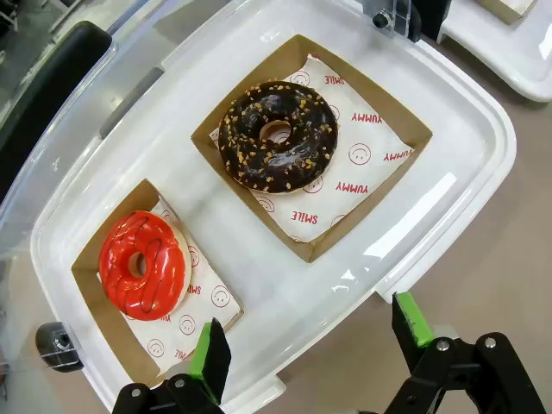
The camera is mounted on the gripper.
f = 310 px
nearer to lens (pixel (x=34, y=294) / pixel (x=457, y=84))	pixel (x=457, y=84)
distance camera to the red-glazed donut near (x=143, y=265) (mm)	251
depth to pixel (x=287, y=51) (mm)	238
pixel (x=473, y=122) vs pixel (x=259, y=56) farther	pixel (x=259, y=56)
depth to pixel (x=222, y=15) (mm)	280
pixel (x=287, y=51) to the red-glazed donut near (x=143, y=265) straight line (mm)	219
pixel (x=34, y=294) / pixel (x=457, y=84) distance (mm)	522
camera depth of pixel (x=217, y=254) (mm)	258
